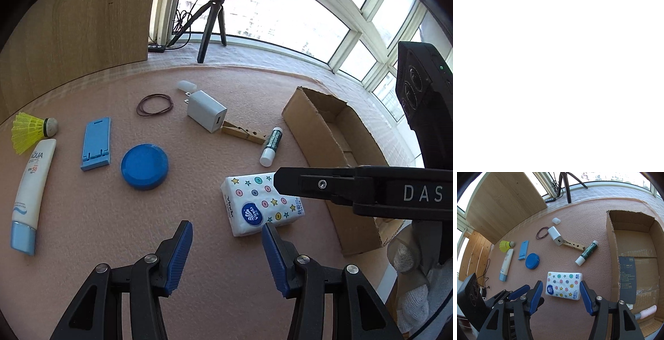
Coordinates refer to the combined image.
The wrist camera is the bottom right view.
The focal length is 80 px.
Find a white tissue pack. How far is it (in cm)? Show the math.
Location: (564, 285)
Edges: (562, 298), (565, 272)
Apparent size = √((565 − 562)² + (298 − 272)²) = 26 px
Physical size ≈ 5.2 cm
Depth = focal length × physical size / apparent size = 80 × 5.2 / 26 = 16.0 cm
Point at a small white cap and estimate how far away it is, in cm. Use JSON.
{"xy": [556, 220], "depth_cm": 24.6}
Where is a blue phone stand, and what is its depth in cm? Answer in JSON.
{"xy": [523, 250], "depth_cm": 27.4}
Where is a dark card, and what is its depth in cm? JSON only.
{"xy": [627, 279], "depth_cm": 11.2}
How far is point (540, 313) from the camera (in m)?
0.179
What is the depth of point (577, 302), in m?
0.156
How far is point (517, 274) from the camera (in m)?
0.255
